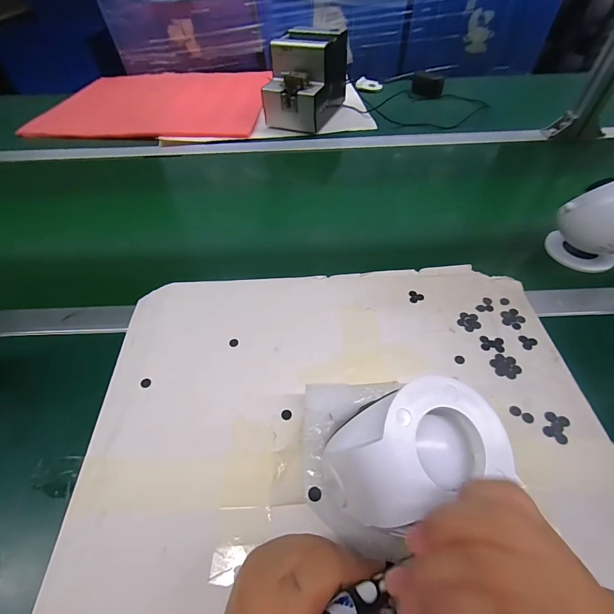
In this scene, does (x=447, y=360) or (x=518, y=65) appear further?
(x=518, y=65)

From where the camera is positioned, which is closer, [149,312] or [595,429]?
[595,429]

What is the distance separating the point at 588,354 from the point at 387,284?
12.68 inches

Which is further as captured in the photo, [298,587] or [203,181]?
[203,181]

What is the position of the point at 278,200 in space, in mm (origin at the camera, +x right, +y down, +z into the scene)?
(-107, -400, 1225)

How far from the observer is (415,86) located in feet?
2.77

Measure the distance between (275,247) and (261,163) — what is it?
0.31m

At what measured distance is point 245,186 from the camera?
1.20 meters

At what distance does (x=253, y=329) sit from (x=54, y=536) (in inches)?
9.94

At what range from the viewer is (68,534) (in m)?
0.28

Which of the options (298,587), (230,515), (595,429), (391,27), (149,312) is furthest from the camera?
(391,27)

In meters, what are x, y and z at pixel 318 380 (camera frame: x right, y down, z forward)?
(0.013, 0.081, 0.359)

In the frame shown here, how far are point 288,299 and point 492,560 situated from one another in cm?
32.6

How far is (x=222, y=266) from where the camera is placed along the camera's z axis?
4.326ft

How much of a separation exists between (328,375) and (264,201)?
101.0 cm

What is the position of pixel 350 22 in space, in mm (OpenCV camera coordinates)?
(120, -783, 902)

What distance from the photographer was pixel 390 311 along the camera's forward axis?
1.335 ft

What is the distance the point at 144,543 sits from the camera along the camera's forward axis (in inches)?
10.56

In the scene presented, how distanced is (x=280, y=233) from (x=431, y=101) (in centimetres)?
65.7

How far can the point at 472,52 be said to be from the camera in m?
0.97

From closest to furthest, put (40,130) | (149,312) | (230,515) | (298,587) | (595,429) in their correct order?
1. (298,587)
2. (230,515)
3. (595,429)
4. (149,312)
5. (40,130)

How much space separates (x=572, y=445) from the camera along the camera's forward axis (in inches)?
12.01

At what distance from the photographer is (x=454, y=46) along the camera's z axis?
95.9 cm
